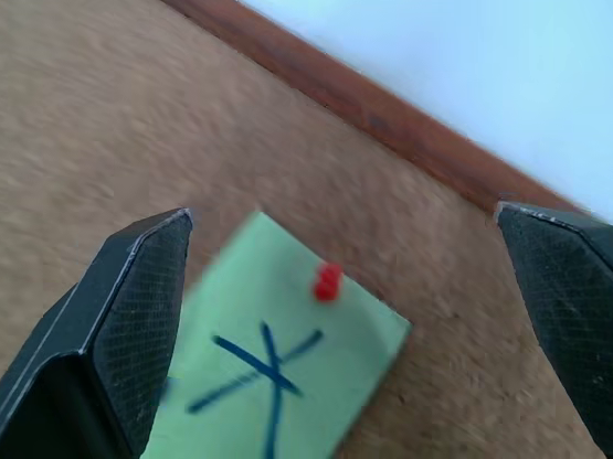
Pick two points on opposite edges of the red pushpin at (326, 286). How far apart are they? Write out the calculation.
Real size ≈ 1.1 cm
Edges: (324, 301), (331, 263)
Size in pixels = √((331 − 324)² + (301 − 263)²) = 39 px
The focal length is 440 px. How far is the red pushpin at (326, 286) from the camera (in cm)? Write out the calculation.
Depth = focal length × real size ÷ size in pixels = 440 × 1.1 ÷ 39 = 12.4 cm
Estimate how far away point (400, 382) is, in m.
0.112
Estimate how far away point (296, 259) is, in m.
0.124
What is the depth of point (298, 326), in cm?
11.7
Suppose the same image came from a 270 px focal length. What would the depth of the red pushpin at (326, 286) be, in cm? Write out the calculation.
Depth = focal length × real size ÷ size in pixels = 270 × 1.1 ÷ 39 = 7.6 cm
